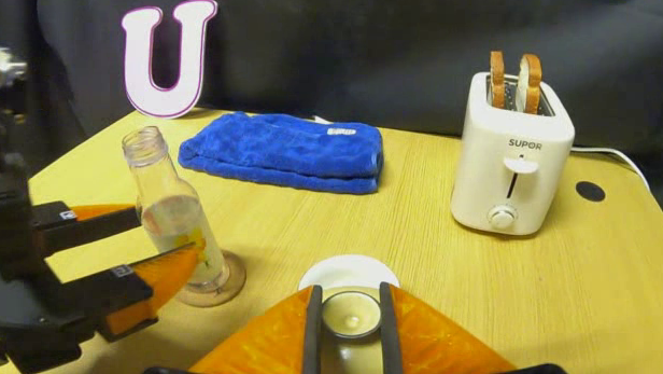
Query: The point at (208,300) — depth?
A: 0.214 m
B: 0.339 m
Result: B
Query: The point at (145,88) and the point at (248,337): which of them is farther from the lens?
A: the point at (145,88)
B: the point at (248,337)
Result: A
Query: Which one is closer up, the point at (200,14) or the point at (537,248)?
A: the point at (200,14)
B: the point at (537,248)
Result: B
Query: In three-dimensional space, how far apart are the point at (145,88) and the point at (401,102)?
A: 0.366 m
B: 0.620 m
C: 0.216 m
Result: B
